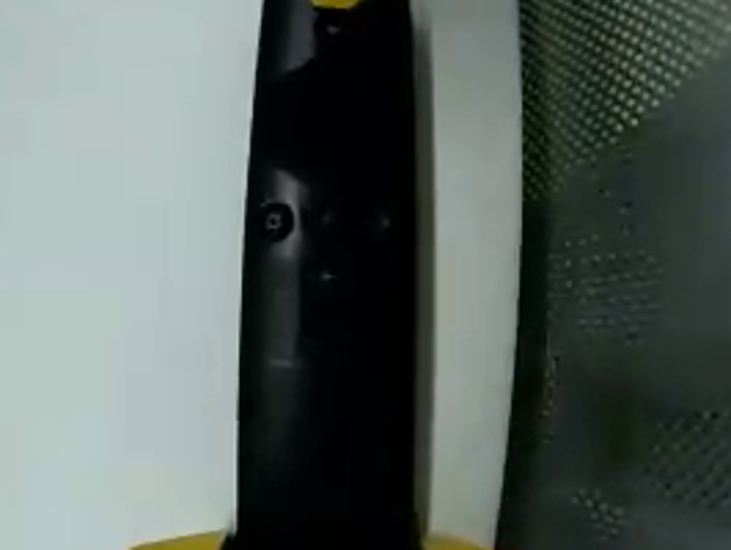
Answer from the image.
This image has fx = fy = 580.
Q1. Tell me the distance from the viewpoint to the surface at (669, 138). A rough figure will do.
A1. Its depth is about 13 centimetres.

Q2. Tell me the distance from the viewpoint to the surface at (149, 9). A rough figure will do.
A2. Its depth is about 14 centimetres.

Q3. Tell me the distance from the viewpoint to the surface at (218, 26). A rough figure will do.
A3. Its depth is about 14 centimetres.

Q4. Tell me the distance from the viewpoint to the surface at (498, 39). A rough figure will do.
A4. Its depth is about 14 centimetres.

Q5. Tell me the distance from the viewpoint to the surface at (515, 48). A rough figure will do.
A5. Its depth is about 14 centimetres.

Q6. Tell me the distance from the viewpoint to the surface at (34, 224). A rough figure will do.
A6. Its depth is about 13 centimetres.

